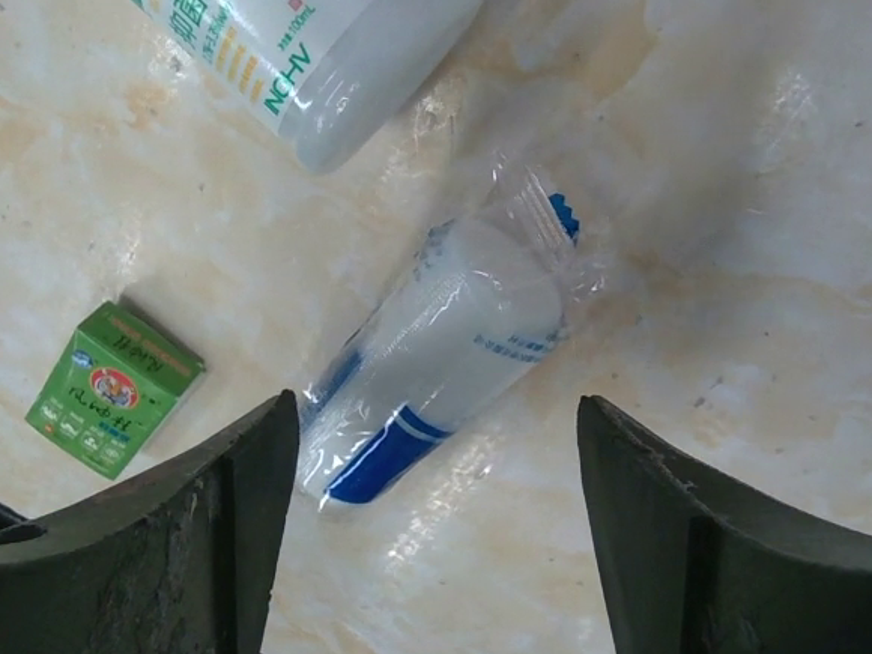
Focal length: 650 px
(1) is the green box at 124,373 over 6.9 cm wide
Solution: no
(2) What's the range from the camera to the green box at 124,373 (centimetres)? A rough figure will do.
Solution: approx. 19 cm
